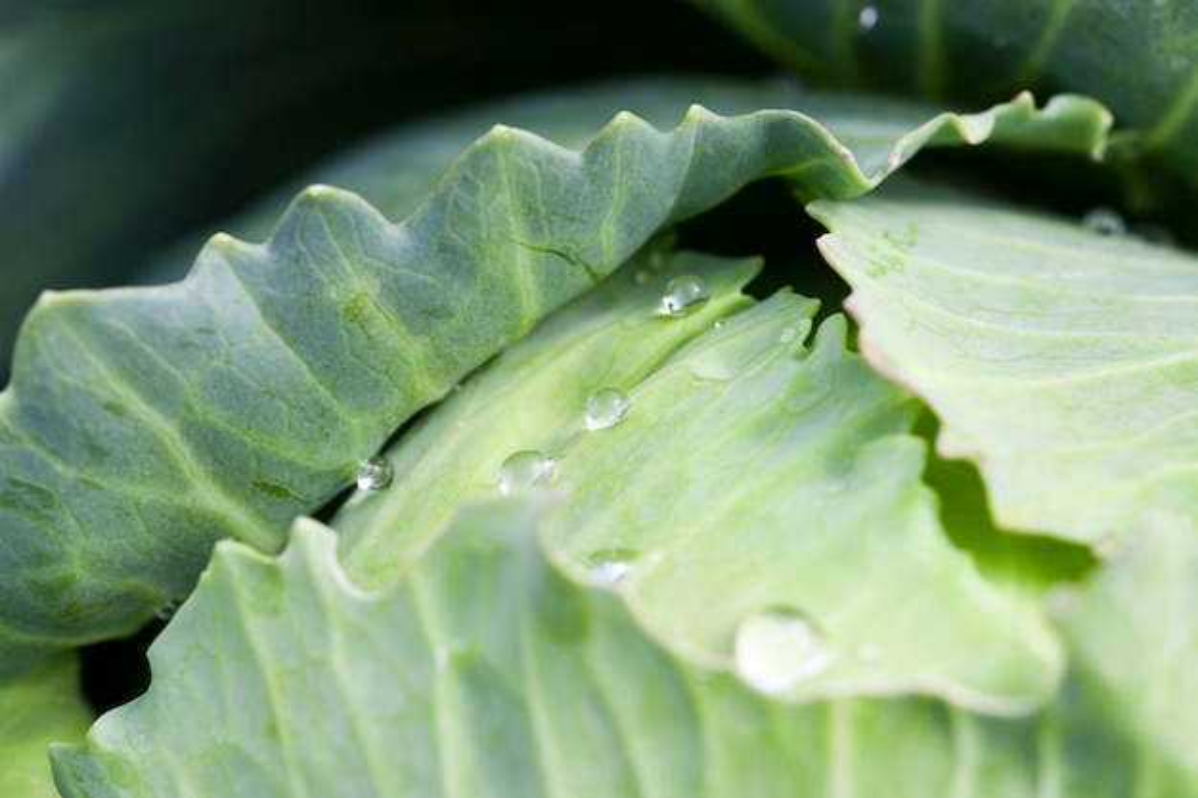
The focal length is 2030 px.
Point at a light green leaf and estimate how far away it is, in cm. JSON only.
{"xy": [724, 494], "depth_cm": 14.5}
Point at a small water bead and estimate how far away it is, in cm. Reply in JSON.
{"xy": [779, 651], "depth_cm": 13.5}
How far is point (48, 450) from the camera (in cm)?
15.3
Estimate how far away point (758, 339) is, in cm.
15.7
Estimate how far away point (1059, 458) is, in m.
0.145
